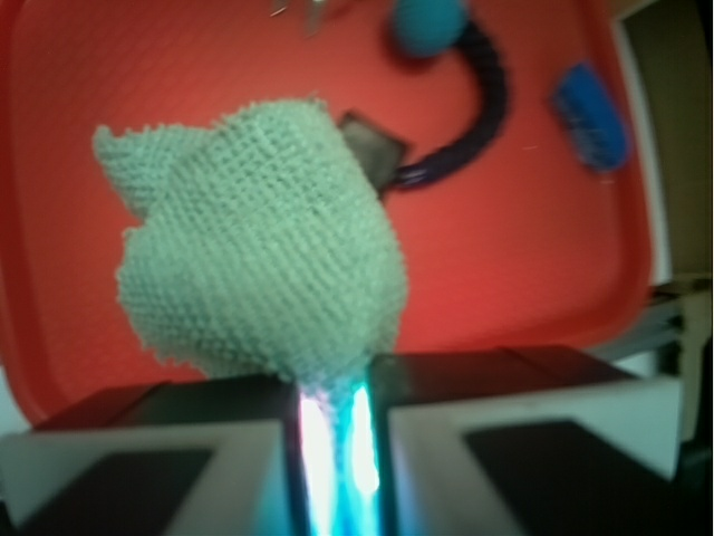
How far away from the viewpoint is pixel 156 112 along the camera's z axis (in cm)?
19.6

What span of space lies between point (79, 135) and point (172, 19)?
82 millimetres

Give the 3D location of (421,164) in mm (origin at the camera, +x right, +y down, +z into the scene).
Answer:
(48, -63, 214)

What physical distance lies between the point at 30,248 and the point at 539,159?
310 mm

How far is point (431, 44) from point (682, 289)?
0.890ft

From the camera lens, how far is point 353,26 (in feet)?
0.691

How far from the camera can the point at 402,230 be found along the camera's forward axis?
223 millimetres

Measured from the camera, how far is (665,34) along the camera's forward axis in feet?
0.764

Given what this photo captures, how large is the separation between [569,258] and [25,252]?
13.11 inches

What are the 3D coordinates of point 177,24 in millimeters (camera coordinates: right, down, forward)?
(-90, -139, 195)

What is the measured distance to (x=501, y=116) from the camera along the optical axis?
21.9 centimetres

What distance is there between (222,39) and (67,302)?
16.9cm

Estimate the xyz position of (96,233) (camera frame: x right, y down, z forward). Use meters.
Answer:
(-0.132, -0.021, 0.194)

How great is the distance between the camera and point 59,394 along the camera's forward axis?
192mm

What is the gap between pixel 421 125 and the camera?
22.0 centimetres

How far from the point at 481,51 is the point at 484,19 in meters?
0.031

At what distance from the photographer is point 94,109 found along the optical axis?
0.190 m

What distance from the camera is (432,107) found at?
22.1 centimetres
